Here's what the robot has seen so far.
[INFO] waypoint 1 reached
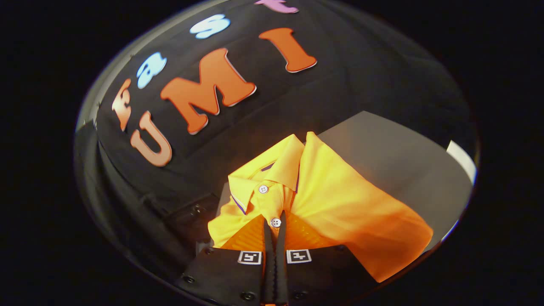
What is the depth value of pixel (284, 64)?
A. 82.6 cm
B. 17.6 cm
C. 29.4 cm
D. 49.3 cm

D

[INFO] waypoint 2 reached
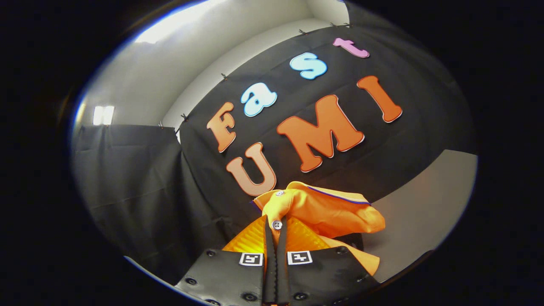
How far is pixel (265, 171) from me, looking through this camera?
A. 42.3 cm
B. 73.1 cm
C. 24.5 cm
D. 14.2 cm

B

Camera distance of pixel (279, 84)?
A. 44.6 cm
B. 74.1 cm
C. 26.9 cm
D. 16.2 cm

B

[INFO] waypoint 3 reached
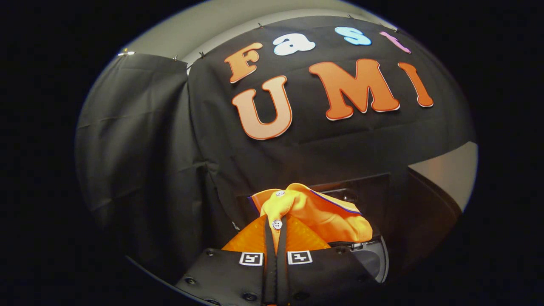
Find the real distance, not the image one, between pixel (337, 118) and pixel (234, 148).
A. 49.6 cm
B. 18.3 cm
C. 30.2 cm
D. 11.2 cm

A

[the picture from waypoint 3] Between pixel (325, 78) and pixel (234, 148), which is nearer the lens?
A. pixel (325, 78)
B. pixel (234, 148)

A

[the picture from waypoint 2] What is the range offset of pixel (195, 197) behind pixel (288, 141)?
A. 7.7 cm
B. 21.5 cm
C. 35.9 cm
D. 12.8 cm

D

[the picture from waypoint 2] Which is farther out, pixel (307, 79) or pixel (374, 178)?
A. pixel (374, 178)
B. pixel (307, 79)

B

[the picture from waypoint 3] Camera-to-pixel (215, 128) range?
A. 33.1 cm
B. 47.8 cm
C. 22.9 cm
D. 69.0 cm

D

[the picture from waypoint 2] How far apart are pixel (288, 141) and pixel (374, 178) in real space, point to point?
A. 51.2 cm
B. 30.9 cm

A

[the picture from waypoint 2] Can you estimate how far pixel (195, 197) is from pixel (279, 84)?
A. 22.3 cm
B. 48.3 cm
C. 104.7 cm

C

